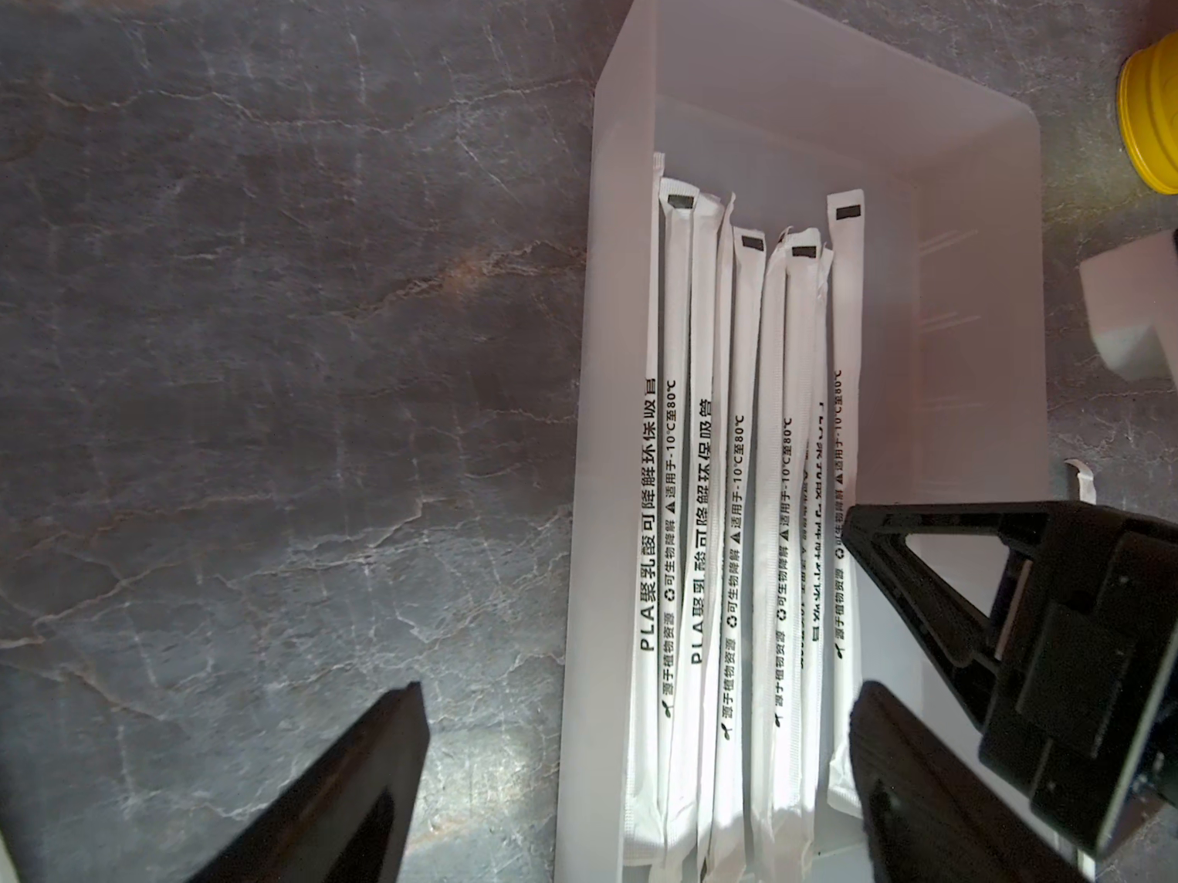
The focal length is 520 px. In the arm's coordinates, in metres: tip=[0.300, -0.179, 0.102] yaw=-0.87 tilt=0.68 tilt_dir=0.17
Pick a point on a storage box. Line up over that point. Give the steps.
Storage box: at (780, 109)
Going straight down, the gripper lands at: (532, 597)
Offset right in the picture ≈ 0.095 m
Offset up in the picture ≈ 0.180 m
Picture right, in the arm's axes = (cos(yaw), sin(yaw)) = (cos(-0.87), sin(-0.87)) = (0.645, -0.764)
Picture up, in the arm's axes = (-sin(yaw), cos(yaw)) = (0.764, 0.645)
Move = offset right × picture right + offset up × picture up = 0.095 × (0.645, -0.764) + 0.180 × (0.764, 0.645) = (0.199, 0.044) m
Goal = tip + move = (0.300, -0.179) + (0.199, 0.044) = (0.499, -0.135) m
Length of the move = √(0.199² + 0.044²) = 0.204 m
Lined up to begin with (within 0.02 m)? 0.204 ≥ 0.02, so no
